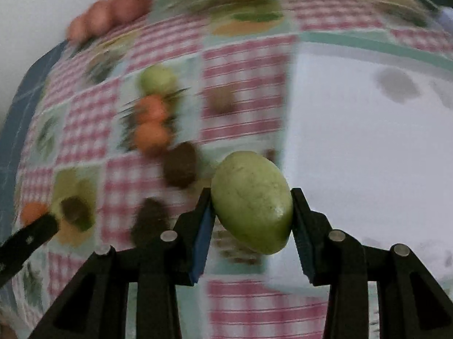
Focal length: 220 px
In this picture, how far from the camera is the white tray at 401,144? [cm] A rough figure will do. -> Approximately 17 centimetres.
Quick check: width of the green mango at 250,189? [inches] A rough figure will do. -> Something like 2 inches.
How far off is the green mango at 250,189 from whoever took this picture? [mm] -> The depth is 95 millimetres.
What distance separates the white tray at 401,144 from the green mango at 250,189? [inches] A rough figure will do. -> Approximately 6 inches.
